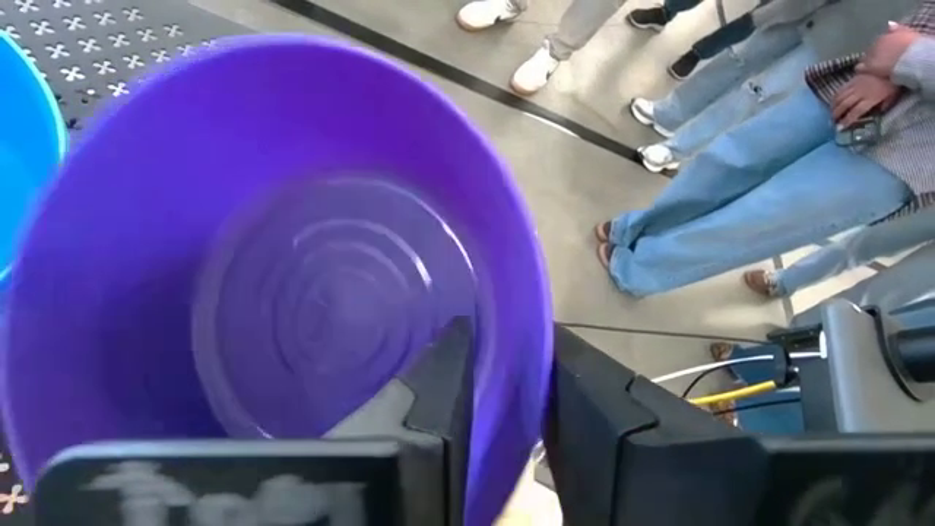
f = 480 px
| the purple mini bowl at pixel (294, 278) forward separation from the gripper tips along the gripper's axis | 32 millimetres |
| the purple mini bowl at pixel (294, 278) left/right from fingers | Left 60 millimetres |
